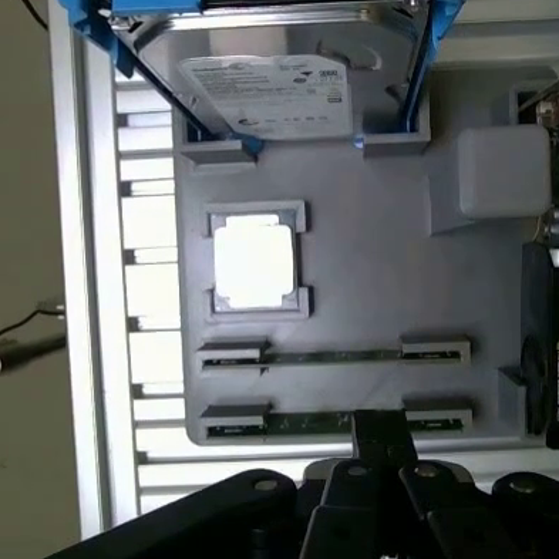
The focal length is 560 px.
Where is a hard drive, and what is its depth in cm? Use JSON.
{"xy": [275, 84], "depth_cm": 21.8}
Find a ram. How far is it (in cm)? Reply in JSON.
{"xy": [303, 423], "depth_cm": 31.5}
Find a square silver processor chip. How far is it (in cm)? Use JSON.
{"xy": [258, 268], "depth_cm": 30.1}
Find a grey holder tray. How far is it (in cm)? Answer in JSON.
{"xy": [367, 279], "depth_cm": 31.2}
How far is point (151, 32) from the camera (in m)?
0.175
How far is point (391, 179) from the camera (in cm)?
31.0
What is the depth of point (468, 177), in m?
0.174
